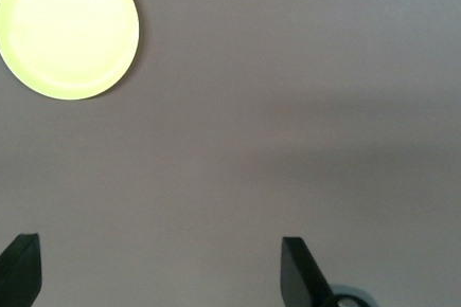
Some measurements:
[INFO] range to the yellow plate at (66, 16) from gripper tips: 426 millimetres
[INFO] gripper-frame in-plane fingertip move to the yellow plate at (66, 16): 148 millimetres left, 122 millimetres up
